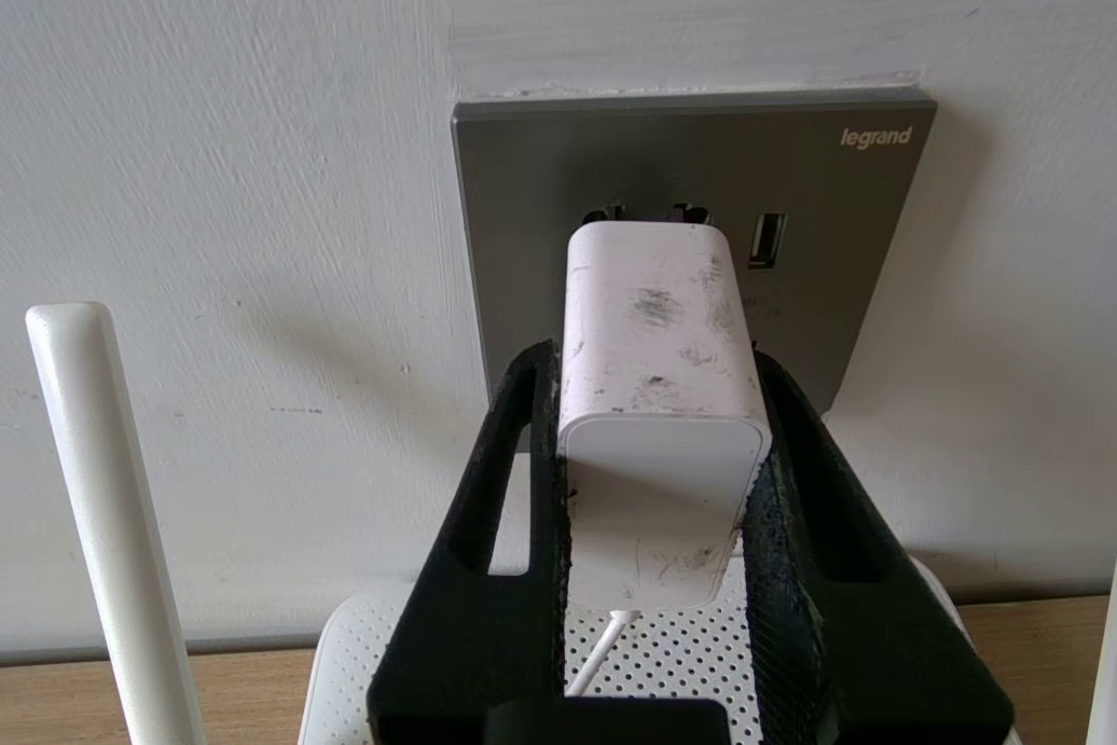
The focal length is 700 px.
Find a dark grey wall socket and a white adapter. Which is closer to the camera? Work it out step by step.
Dark grey wall socket: at (782, 165), depth ≈ 13.1 cm
White adapter: at (662, 405), depth ≈ 9.6 cm
Compare the depths: 9.6 < 13.1
Closer: white adapter
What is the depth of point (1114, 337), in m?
0.178
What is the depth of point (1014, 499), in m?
0.224
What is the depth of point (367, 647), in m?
0.213
